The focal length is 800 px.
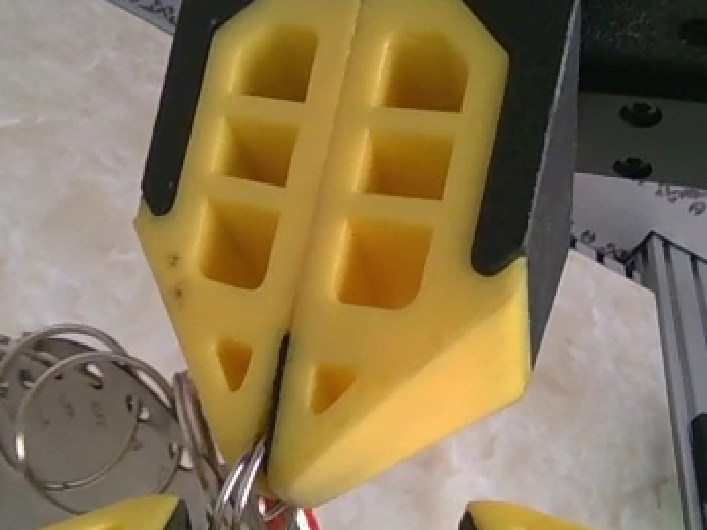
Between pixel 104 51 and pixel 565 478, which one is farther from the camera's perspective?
pixel 104 51

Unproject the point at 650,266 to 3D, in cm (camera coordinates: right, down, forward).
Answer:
(26.3, 0.1, 72.1)

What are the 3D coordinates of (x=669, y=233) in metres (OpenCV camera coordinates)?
(0.289, -0.029, 0.744)

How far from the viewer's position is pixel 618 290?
0.661 meters

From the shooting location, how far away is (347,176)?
0.315ft

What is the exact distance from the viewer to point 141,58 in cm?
58.9

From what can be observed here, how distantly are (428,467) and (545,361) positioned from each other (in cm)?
14.7

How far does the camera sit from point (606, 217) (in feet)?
2.443

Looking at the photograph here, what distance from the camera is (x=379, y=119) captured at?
9.6cm

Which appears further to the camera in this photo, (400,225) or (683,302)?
(683,302)

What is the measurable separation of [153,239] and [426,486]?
1.199 ft

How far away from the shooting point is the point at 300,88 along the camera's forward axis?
109 millimetres

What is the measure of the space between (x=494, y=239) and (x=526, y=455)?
426 millimetres

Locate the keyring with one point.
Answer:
(27, 433)

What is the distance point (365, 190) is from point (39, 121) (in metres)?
0.455

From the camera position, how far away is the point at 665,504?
1.687 ft

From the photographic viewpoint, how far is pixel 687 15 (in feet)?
0.391

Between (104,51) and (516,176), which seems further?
(104,51)
